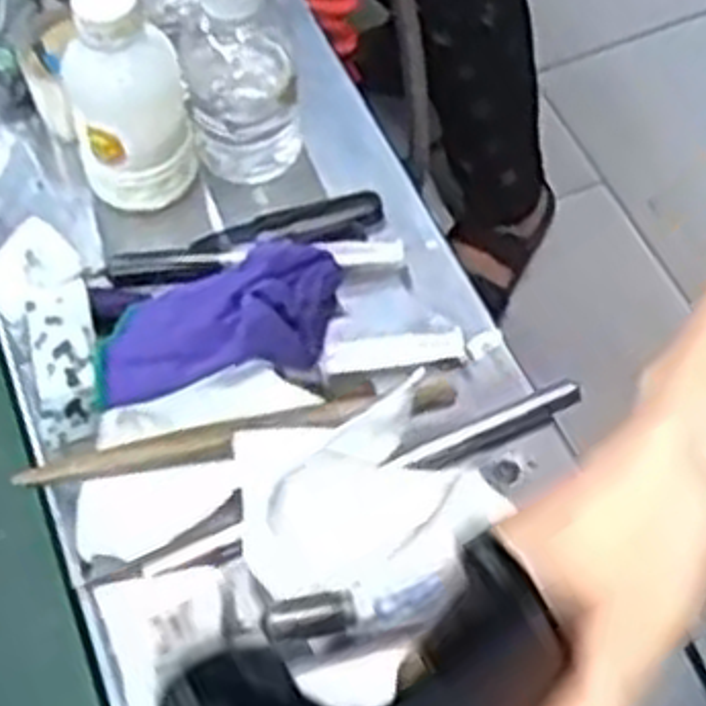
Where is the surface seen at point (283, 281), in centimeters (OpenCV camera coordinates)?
(-3.2, -3.4, 63.7)

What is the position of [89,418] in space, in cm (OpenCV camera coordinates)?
(-12.4, 3.0, 64.9)

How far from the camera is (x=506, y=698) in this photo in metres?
0.384

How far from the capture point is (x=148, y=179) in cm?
71.6

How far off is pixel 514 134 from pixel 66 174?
80.5cm

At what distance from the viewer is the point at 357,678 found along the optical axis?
0.634 m

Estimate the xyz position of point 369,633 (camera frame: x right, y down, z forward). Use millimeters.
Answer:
(7, 116, 591)

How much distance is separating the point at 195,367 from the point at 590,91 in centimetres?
132.7

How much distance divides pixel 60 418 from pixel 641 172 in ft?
4.189

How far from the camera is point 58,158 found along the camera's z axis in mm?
778

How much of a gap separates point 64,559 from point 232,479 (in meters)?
0.085

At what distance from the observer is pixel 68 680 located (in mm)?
635

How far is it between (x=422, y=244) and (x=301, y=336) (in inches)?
4.33

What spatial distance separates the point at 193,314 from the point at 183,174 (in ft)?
0.427

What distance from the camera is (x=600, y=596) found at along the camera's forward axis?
39.2 cm

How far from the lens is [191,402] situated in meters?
0.629

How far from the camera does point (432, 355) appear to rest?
67.3 centimetres

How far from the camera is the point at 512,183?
1.523 meters
